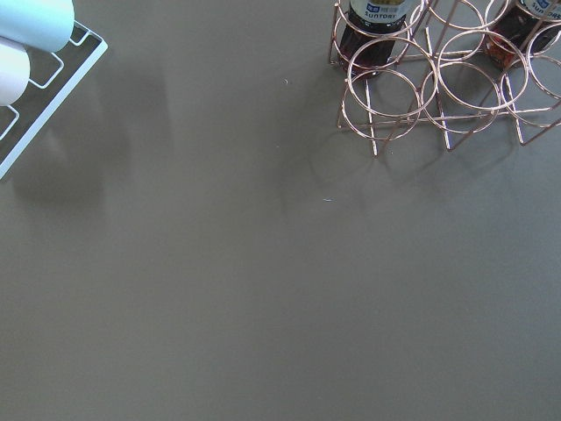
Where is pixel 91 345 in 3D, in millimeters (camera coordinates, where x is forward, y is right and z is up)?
(466, -216, -151)

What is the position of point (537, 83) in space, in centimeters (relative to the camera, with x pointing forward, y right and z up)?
(49.1, 31.1, 15.6)

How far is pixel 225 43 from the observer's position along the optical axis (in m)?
0.538

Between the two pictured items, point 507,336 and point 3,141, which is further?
point 3,141

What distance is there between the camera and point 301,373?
17.75 inches

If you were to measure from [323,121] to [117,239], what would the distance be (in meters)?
0.290

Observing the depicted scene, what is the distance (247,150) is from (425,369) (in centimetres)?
32.5

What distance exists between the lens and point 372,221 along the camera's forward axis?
1.582 feet

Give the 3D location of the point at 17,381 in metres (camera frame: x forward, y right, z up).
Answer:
(0.460, -0.299, -0.192)

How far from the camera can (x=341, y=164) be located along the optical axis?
49.8 centimetres

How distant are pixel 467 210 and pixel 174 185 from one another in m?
0.352

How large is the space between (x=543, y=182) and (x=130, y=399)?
0.539 m

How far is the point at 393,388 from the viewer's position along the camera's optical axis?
44.4 cm

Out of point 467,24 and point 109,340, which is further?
point 467,24

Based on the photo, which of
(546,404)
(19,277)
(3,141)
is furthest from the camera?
(3,141)

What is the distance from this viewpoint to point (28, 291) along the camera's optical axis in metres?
0.481

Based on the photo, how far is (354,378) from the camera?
1.469 feet

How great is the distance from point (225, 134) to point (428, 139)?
25.0 centimetres

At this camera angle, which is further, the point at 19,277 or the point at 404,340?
the point at 19,277

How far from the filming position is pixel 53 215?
1.637 ft

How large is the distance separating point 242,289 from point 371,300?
148 millimetres

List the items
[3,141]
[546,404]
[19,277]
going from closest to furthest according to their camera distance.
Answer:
[546,404] < [19,277] < [3,141]

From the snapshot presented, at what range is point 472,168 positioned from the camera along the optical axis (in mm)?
491
